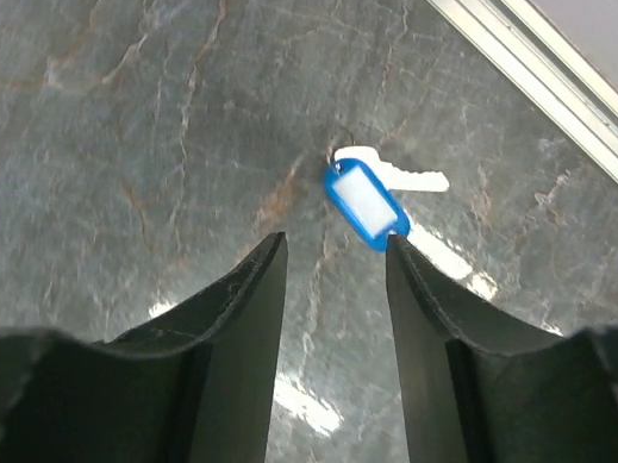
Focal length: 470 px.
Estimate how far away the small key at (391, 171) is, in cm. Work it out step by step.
Real size ~ 5.4 cm
Opposite edges: (335, 152), (445, 191)
Size in the image = sqrt((445 - 335)**2 + (191 - 152)**2) = 117 px
Distance from the camera = focal length * real size / size in the image = 470 * 5.4 / 117 = 21.7 cm
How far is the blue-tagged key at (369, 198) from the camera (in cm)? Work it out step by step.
Real size ~ 2.2 cm
Opposite edges: (345, 218), (384, 187)
Size in the image = sqrt((384 - 345)**2 + (218 - 187)**2) = 50 px
Distance from the camera = focal length * real size / size in the image = 470 * 2.2 / 50 = 20.7 cm
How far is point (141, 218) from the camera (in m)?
0.196
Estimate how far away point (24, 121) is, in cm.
18.5
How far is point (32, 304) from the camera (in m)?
0.194
